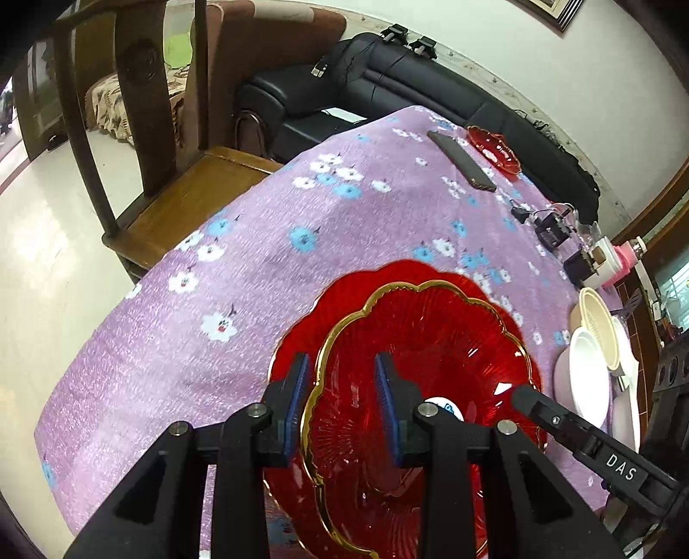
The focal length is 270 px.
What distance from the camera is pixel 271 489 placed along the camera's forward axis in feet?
0.27

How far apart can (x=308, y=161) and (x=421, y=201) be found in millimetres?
136

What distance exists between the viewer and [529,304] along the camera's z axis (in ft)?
0.91

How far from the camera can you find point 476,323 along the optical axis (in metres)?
0.16

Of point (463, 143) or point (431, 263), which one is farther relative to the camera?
point (463, 143)

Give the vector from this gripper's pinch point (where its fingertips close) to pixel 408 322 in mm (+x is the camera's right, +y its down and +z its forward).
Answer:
(37, -16, 18)

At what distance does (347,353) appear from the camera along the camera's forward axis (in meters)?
0.13

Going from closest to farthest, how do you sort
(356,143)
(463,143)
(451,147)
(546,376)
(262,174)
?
1. (546,376)
2. (356,143)
3. (451,147)
4. (463,143)
5. (262,174)

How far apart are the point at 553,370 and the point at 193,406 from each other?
0.37 m

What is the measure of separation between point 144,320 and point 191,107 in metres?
1.25

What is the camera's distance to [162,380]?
119 mm

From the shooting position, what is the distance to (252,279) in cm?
17.0

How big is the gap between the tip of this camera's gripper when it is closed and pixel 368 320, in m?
0.02

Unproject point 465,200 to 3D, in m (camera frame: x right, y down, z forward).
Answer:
(0.174, -0.128, 0.337)

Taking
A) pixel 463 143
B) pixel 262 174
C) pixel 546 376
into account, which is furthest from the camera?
pixel 262 174

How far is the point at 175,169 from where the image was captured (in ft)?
1.73

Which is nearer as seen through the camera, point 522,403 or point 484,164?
point 522,403

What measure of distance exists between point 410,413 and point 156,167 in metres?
0.67

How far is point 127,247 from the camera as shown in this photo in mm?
412

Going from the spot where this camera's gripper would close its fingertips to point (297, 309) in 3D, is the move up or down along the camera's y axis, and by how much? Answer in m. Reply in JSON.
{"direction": "up", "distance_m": 0.021}

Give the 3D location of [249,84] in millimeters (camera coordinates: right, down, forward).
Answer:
(-437, -947, 885)

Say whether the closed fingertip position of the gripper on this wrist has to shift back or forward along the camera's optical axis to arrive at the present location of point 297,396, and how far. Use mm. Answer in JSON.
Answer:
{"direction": "back", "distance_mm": 47}

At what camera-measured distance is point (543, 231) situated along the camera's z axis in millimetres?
384

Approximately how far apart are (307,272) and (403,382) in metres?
0.12

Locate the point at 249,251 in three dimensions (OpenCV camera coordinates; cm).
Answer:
(-6.7, -2.7, 17.9)

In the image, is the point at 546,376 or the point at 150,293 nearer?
the point at 150,293

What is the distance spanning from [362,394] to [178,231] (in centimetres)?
53.1
